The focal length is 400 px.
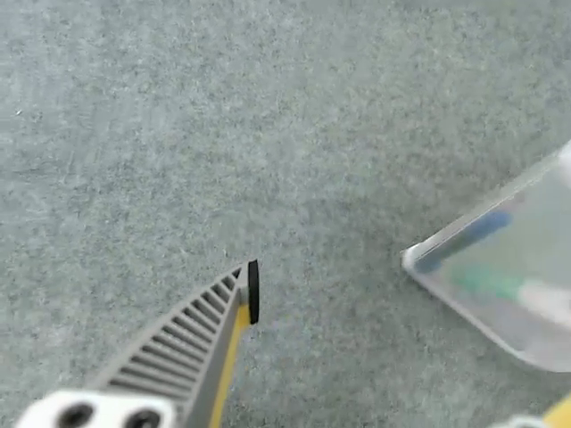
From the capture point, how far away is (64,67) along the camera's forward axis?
33.0 cm

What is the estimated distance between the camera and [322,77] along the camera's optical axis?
14.76 inches

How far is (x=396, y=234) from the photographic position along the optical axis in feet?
1.160

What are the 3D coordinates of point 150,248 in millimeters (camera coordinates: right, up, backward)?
(-96, -30, -312)

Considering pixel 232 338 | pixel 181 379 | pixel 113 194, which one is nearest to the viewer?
pixel 181 379

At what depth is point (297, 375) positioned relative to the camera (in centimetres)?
31.2

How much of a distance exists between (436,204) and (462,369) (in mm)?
141

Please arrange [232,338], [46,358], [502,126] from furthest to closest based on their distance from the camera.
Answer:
[502,126] > [46,358] > [232,338]

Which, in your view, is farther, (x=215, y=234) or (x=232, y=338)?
(x=215, y=234)

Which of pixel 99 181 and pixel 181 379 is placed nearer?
pixel 181 379

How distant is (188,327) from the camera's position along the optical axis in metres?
0.100

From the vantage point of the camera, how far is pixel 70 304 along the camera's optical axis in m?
0.292

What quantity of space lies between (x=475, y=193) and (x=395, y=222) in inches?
3.44

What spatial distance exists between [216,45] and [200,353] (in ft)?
1.064

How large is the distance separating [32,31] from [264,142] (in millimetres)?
209

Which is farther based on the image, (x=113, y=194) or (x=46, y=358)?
(x=113, y=194)

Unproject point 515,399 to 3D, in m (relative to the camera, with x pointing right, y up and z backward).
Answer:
(0.201, -0.160, -0.342)

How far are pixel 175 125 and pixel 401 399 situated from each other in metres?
0.287

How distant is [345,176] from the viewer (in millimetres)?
357

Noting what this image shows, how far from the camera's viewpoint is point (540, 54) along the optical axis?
43.4 cm

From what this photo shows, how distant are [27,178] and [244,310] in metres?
0.266

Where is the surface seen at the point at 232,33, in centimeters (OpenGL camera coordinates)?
(-3.9, 15.8, -36.7)

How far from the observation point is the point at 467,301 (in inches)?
13.54
